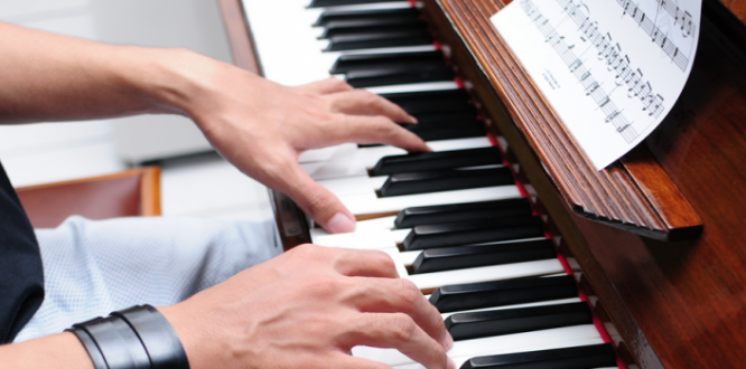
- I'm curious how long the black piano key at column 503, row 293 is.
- 8.8cm.
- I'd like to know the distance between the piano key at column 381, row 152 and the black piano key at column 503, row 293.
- 14.7cm.
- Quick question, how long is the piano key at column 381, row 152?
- 13.6cm.
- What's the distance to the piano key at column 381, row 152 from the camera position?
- 58.5cm.
